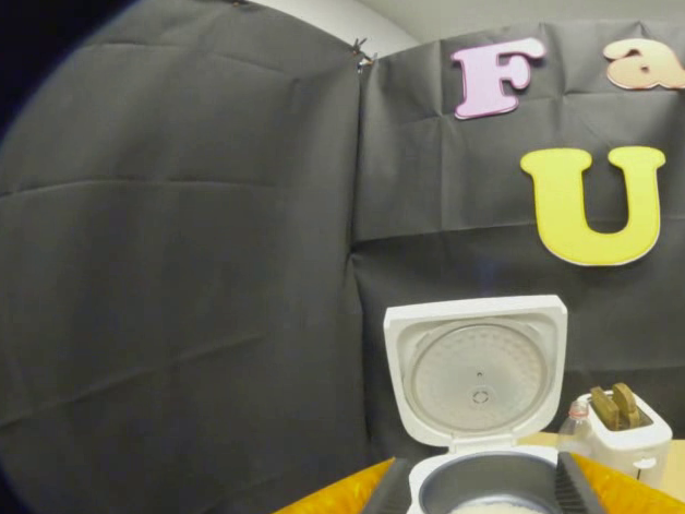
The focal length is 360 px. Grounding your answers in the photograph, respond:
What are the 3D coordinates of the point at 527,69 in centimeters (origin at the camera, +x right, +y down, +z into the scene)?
(45.3, -65.8, 78.6)

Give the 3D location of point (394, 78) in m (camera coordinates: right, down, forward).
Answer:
(0.112, -0.730, 1.101)

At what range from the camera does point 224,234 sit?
791 mm

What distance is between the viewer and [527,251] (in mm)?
755

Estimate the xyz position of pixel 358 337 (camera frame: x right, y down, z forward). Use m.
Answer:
(0.042, 0.276, 1.040)

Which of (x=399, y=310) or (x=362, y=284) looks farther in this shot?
(x=362, y=284)

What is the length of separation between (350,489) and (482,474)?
0.47m

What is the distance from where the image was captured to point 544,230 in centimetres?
72.3

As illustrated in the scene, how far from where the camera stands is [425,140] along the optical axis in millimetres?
977

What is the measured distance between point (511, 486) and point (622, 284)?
0.56m

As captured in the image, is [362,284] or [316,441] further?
[362,284]

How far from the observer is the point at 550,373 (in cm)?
40.3

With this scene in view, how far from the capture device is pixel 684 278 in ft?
1.57

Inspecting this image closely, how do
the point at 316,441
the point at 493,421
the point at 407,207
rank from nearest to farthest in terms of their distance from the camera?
the point at 493,421 → the point at 316,441 → the point at 407,207

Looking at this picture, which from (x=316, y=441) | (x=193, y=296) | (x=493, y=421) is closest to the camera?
(x=493, y=421)

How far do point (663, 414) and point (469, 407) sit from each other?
0.56 metres

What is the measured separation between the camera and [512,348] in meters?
0.42

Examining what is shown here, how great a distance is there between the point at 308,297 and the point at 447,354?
21.57 inches

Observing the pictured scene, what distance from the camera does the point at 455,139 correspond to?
912 mm

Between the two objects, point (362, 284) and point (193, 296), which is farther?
point (362, 284)

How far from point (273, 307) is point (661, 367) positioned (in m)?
0.96

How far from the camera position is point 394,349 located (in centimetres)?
45.6

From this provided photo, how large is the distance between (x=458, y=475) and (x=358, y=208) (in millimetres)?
897
